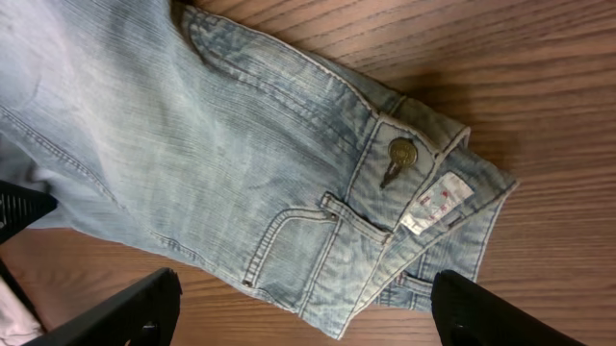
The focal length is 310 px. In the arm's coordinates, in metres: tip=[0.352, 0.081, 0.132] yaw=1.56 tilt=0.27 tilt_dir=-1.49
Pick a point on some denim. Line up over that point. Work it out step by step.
Denim: pixel (202, 138)
Spot straight below the gripper: (357, 145)
Offset right in the picture ~ -0.121 m
Offset up in the picture ~ -0.010 m (measured in the arm's xy plane; from this camera angle, the point appears above the landing spot)
Picture right, in the arm's axes = (cos(yaw), sin(yaw)) = (cos(1.56), sin(1.56)) = (0.011, 1.000)
Picture up, in the arm's axes = (-sin(yaw), cos(yaw)) = (-1.000, 0.011)
Move = offset right * picture right + offset up * picture up = -0.121 * (0.011, 1.000) + (-0.010) * (-1.000, 0.011) = (0.009, -0.121) m
Goal = tip + move = (0.352, 0.081) + (0.009, -0.121) = (0.361, -0.040) m
Distance to move = sqrt(0.009**2 + (-0.121)**2) = 0.121 m
Already lined up (within 0.02 m)? 0.121 >= 0.02, so no
